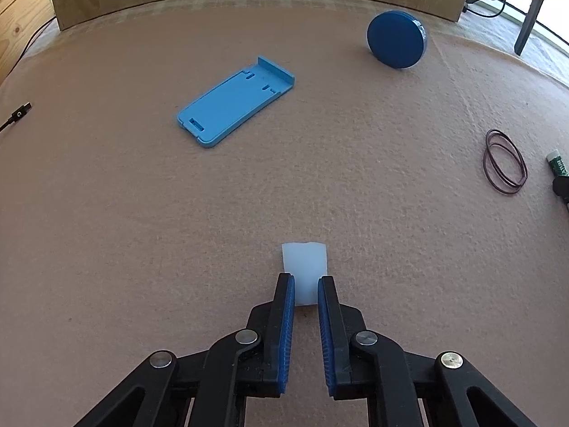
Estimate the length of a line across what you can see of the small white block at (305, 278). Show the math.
Physical size ≈ 3.0 cm
Opposite edges: (303, 243), (307, 306)
Apparent size = √((307 − 303)² + (306 − 243)²) = 63 px
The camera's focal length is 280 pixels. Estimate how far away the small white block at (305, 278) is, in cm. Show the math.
Distance from the camera = focal length × physical size / apparent size = 280 × 3.0 / 63 = 13.3 cm
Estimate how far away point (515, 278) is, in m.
0.147
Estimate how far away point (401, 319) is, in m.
0.133
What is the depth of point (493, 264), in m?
0.149
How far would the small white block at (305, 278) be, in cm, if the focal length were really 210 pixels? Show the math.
Distance from the camera = focal length × physical size / apparent size = 210 × 3.0 / 63 = 10.0 cm
